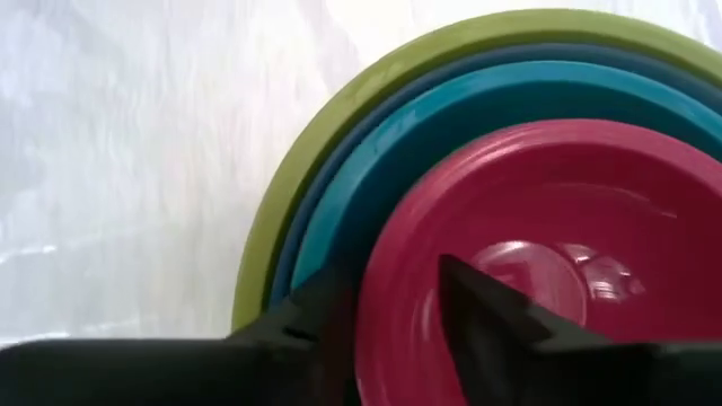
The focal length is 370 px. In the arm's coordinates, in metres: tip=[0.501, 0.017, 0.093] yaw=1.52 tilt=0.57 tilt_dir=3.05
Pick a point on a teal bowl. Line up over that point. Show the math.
Teal bowl: pixel (452, 113)
Spot straight below the gripper: (381, 273)
Error right in the image ≈ 0.015 m
Error up in the image ≈ 0.042 m
Image right, in the arm's axes = (cos(yaw), sin(yaw)) = (cos(1.52), sin(1.52)) = (0.051, 0.999)
Image up, in the arm's axes = (-sin(yaw), cos(yaw)) = (-0.999, 0.051)
Move = error right × image right + error up × image up = 0.015 × (0.051, 0.999) + 0.042 × (-0.999, 0.051) = (-0.041, 0.017) m
Goal = tip + move = (0.501, 0.017) + (-0.041, 0.017) = (0.460, 0.034) m
Length of the move = √((-0.041)² + 0.017²) = 0.044 m
Already lined up (within 0.02 m)? 0.044 ≥ 0.02, so no
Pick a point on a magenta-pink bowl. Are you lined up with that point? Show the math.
Magenta-pink bowl: pixel (542, 259)
Spot straight below the gripper: (381, 273)
Error right in the image ≈ 0.050 m
Error up in the image ≈ 0.003 m
Image right, in the arm's axes = (cos(yaw), sin(yaw)) = (cos(1.52), sin(1.52)) = (0.051, 0.999)
Image up, in the arm's axes = (-sin(yaw), cos(yaw)) = (-0.999, 0.051)
Move = error right × image right + error up × image up = 0.050 × (0.051, 0.999) + 0.003 × (-0.999, 0.051) = (0.000, 0.050) m
Goal = tip + move = (0.501, 0.017) + (0.000, 0.050) = (0.501, 0.067) m
Length of the move = √(0.000² + 0.050²) = 0.050 m
Lined up (within 0.02 m)? 0.050 ≥ 0.02, so no
